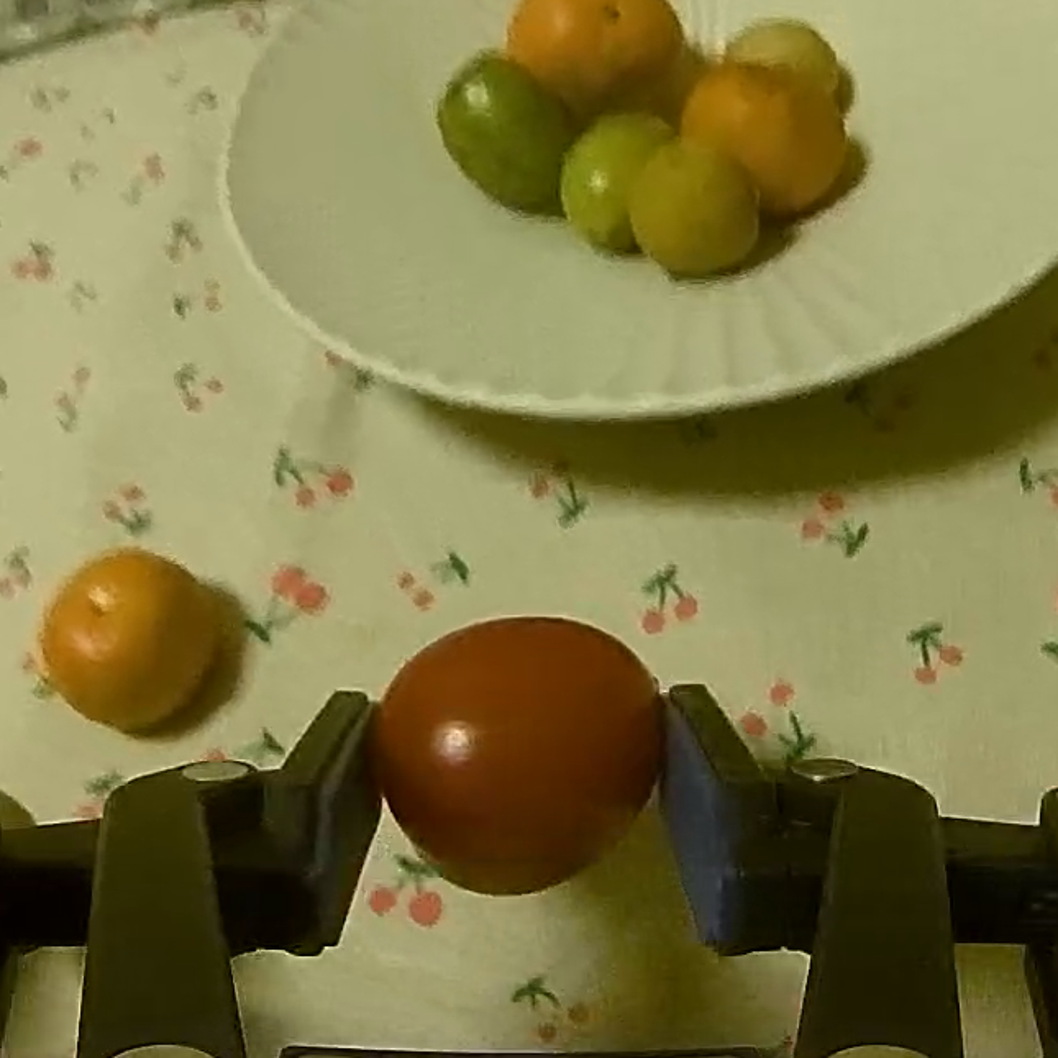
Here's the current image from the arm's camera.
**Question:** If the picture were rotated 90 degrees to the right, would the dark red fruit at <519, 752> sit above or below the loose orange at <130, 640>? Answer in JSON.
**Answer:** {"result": "below"}

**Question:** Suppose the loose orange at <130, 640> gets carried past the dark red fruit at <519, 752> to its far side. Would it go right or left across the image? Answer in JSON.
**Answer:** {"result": "right"}

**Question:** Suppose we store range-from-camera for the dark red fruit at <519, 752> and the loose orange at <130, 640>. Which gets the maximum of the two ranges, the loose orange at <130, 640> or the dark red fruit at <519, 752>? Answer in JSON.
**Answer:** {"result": "the loose orange"}

